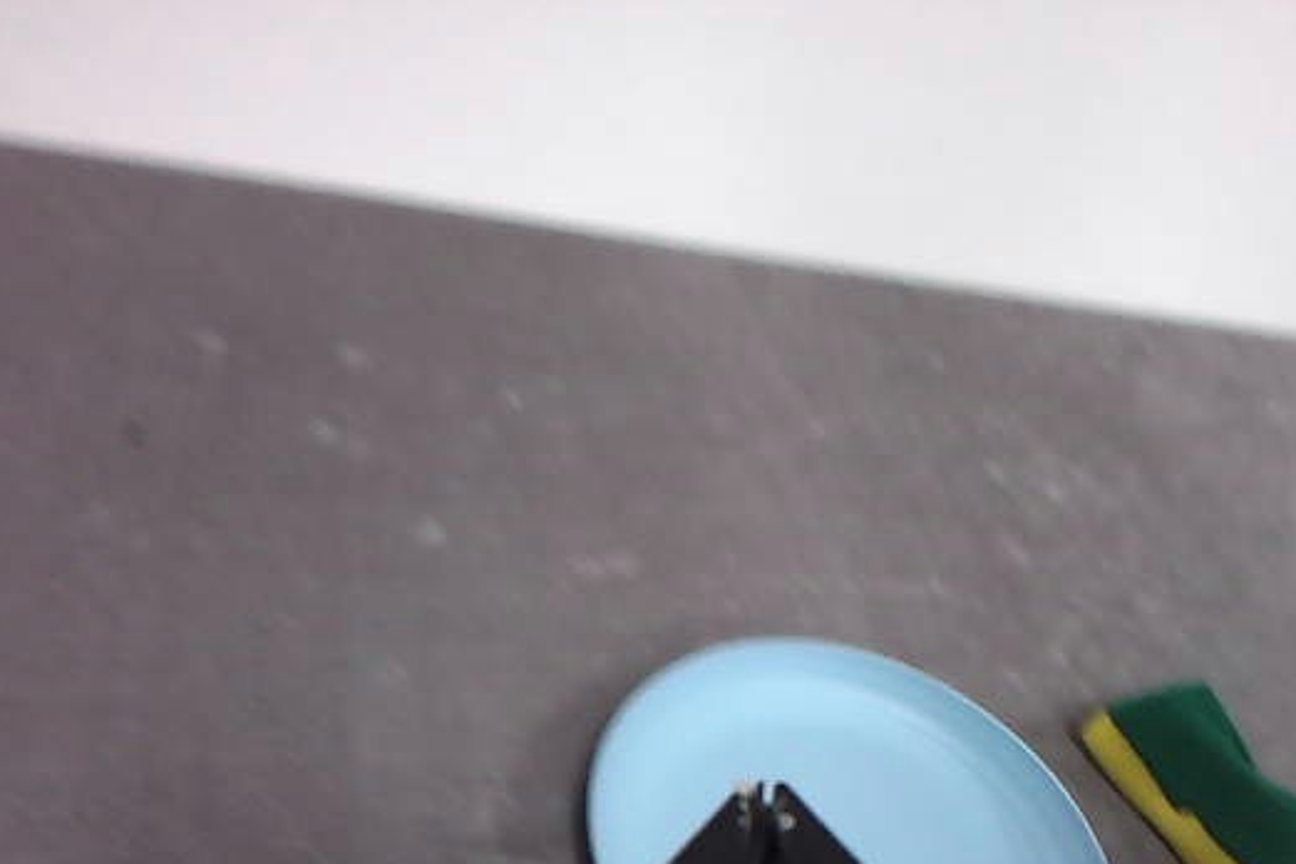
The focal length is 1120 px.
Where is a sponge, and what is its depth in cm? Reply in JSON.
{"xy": [1217, 798], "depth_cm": 46.7}
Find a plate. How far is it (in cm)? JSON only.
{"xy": [944, 820], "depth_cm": 44.6}
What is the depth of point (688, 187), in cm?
76.7
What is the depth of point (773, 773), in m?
0.439
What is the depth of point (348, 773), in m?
0.386
